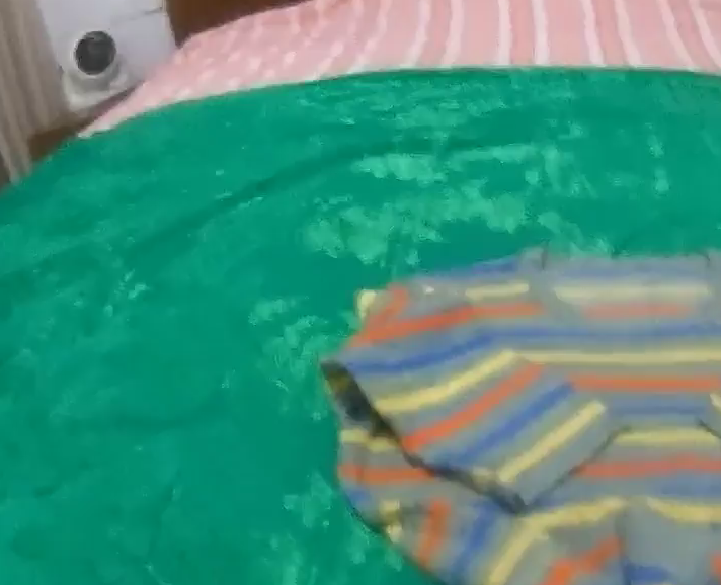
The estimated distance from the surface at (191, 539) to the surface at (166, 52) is 2.05 meters.
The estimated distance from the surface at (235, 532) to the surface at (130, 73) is 2.15 meters.
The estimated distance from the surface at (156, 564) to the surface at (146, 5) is 2.12 meters.
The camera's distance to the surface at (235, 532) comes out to 0.41 meters.
